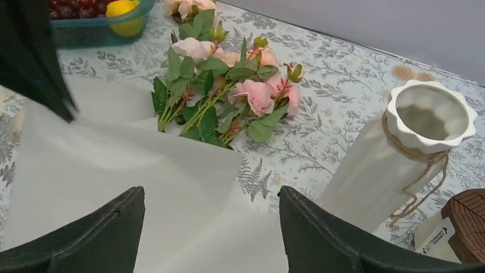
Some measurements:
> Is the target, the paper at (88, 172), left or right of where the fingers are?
left
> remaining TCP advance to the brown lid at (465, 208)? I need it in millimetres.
105 millimetres
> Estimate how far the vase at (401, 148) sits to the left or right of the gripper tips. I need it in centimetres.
16.2 centimetres to the right
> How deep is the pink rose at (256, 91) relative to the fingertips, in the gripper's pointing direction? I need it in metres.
0.316 metres
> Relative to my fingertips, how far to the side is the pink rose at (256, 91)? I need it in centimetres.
6.5 centimetres to the right
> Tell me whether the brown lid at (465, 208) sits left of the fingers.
no
